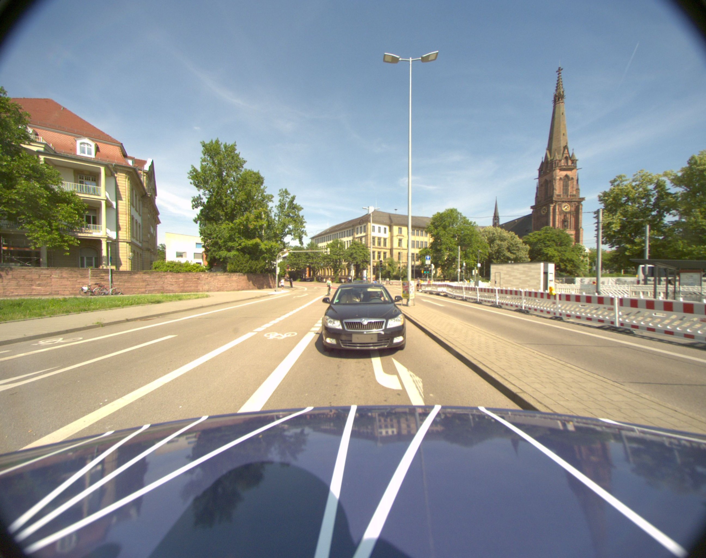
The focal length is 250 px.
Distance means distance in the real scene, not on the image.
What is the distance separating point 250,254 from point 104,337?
27877 millimetres

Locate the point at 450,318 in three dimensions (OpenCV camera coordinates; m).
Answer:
(3.91, 1.48, 10.11)

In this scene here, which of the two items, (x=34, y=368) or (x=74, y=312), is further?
(x=74, y=312)

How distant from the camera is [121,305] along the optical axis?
1301 centimetres

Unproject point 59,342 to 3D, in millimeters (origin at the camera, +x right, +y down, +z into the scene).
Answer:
(-8534, 1769, 7175)

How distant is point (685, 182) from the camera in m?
36.0

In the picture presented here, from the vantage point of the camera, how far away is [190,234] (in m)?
78.0

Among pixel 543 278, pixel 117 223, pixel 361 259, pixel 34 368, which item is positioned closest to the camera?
pixel 34 368

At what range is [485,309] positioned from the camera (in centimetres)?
1361

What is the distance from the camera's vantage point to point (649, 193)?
142ft

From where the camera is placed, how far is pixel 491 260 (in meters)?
70.1

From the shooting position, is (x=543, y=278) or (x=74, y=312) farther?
(x=543, y=278)

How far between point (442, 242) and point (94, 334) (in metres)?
65.4

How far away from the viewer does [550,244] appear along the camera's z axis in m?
78.4

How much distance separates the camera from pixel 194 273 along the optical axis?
26508 mm

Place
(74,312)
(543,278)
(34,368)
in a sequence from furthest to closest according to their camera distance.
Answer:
1. (543,278)
2. (74,312)
3. (34,368)

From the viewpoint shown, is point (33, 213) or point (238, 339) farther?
point (33, 213)

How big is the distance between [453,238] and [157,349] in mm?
69093

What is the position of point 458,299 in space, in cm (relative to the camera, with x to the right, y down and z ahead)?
(840, 139, 2002)

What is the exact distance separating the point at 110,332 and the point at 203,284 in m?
20.6

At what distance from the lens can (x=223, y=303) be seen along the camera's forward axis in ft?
56.2

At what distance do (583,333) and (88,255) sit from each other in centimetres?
4509

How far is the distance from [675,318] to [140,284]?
32550mm
